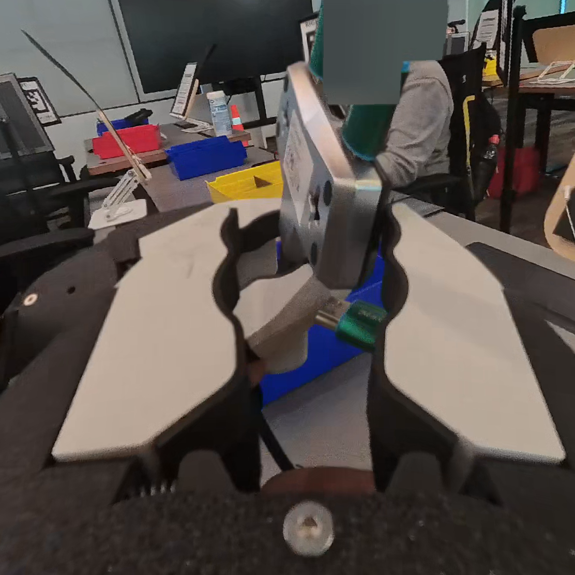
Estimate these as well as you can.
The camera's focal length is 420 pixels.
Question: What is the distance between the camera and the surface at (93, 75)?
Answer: approx. 4.534 meters

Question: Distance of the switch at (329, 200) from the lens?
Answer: approx. 0.114 meters

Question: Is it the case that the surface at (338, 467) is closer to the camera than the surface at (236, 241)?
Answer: no

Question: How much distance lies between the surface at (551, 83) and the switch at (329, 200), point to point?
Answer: approx. 2.860 meters

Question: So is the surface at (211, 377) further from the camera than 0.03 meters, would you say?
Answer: yes

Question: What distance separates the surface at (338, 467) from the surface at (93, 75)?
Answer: approx. 5.315 meters

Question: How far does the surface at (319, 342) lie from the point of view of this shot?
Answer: approx. 0.506 meters

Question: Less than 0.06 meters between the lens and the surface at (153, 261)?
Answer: no

